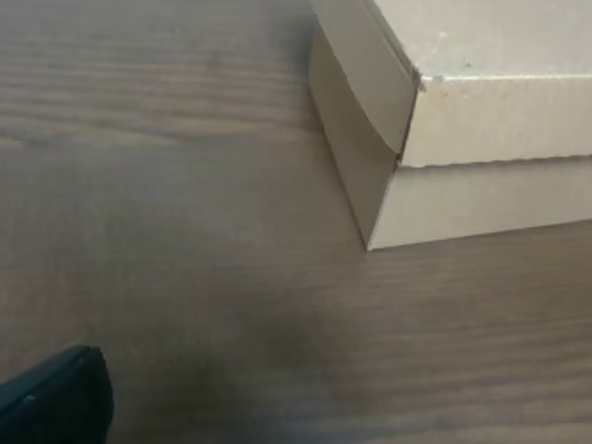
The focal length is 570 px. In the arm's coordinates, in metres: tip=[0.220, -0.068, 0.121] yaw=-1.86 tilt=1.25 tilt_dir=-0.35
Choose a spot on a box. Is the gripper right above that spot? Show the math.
Box: pixel (534, 85)
Going straight down, the gripper lands: below the picture
Offset right in the picture ≈ 0.070 m
Offset up in the picture ≈ 0.137 m
Picture right, in the arm's axes = (cos(yaw), sin(yaw)) = (cos(-1.86), sin(-1.86)) = (-0.285, -0.958)
Picture up, in the arm's axes = (-sin(yaw), cos(yaw)) = (0.958, -0.285)
Move = offset right * picture right + offset up * picture up = 0.070 * (-0.285, -0.958) + 0.137 * (0.958, -0.285) = (0.111, -0.106) m
Target = tip + move = (0.220, -0.068) + (0.111, -0.106) = (0.331, -0.174) m
Length of the move = sqrt(0.111^2 + (-0.106)^2) = 0.153 m
Lined up (within 0.02 m)? 0.153 >= 0.02, so no
